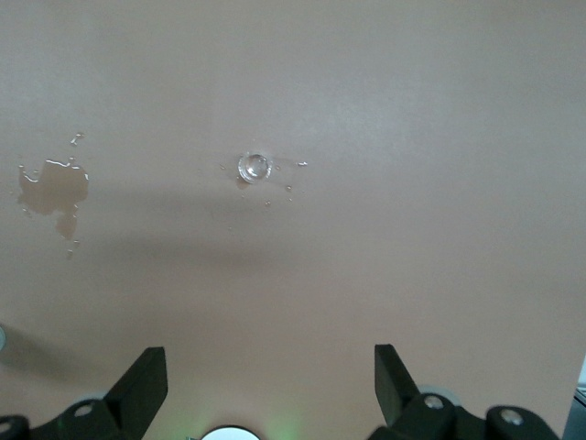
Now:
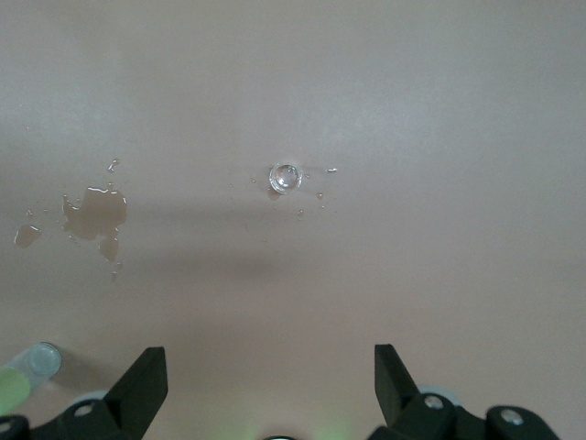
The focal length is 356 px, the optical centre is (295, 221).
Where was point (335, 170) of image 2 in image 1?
[305, 164]
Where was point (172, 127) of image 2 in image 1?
[142, 106]
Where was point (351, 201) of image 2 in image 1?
[319, 196]
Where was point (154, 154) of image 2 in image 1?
[121, 131]
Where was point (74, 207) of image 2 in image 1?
[31, 179]
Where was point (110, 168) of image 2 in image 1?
[73, 141]
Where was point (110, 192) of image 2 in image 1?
[71, 166]
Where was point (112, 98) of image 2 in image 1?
[79, 68]
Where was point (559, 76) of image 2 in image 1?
[525, 93]
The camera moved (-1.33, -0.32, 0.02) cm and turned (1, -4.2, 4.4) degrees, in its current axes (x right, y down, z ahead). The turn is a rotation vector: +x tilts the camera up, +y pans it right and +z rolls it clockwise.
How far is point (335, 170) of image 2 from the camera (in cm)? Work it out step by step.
Match in image 1: (305, 164)
Lens distortion: small
Corrected for the turn = (305, 164) rotated by (-1, 4.2, -4.4) degrees = (327, 169)
Disparity in x = 327 − 335 = -8 px, too small to triangulate
Depth ≈ 61.4 cm
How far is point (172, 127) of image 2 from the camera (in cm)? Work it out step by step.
Match in image 1: (142, 106)
Lens distortion: small
Corrected for the turn = (142, 106) rotated by (-1, 4.2, -4.4) degrees = (165, 127)
Disparity in x = 165 − 172 = -7 px, too small to triangulate
Depth ≈ 60.9 cm
